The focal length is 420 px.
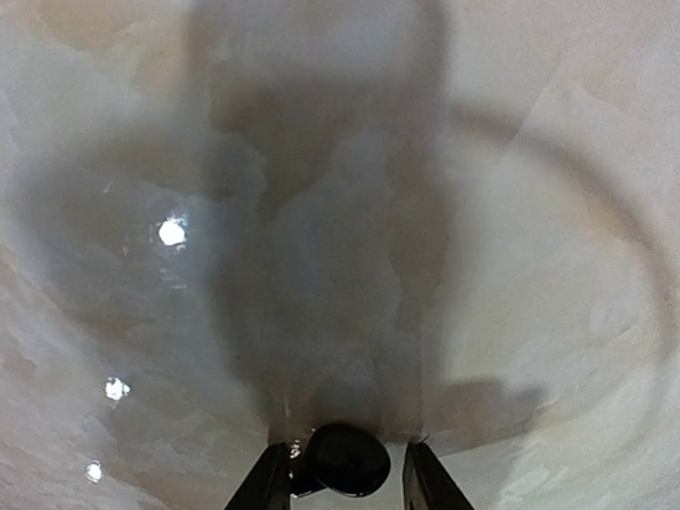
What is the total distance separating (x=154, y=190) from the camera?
61mm

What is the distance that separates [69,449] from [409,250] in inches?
4.18

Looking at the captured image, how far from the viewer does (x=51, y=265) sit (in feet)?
0.215

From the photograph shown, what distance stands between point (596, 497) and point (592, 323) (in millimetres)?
108

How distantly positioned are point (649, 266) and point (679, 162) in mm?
24

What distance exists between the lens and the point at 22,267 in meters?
0.066

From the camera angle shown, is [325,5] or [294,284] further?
[294,284]

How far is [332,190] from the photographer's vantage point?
6.3cm

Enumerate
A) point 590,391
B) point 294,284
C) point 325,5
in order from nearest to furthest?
point 325,5
point 294,284
point 590,391

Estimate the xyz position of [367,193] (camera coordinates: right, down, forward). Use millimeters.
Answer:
(4, -9, 63)

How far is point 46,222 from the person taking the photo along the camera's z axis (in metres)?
0.062

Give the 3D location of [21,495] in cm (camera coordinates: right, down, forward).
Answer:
(-12.1, 9.3, 11.1)

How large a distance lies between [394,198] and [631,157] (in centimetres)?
4.5

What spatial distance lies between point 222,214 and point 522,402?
7.9cm

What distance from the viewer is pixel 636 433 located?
0.108 m

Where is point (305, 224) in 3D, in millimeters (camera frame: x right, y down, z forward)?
(-5, -5, 65)

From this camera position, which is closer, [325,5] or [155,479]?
[325,5]

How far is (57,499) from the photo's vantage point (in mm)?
110

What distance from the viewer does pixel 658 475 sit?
0.132 meters

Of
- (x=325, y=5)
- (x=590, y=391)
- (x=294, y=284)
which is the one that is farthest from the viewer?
(x=590, y=391)

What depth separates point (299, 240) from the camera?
0.066 metres

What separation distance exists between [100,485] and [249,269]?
0.097 metres

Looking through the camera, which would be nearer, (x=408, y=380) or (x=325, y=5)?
(x=325, y=5)
